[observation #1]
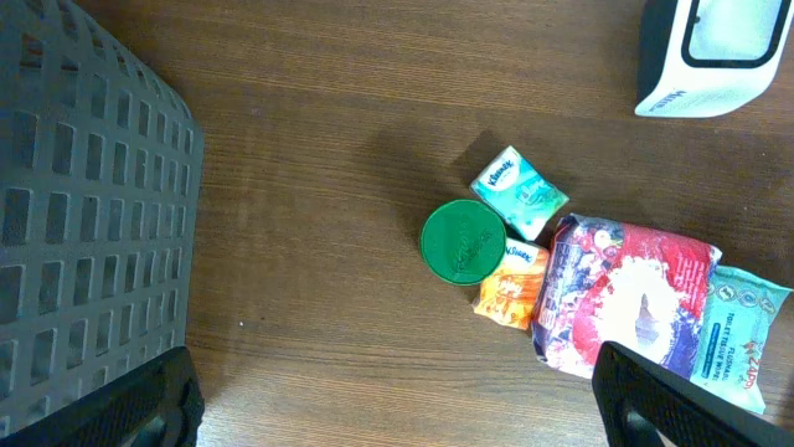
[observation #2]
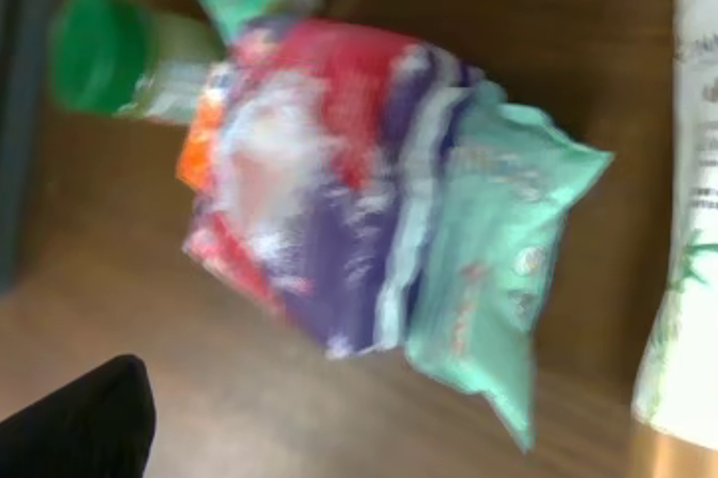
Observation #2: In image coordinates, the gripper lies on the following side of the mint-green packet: left.
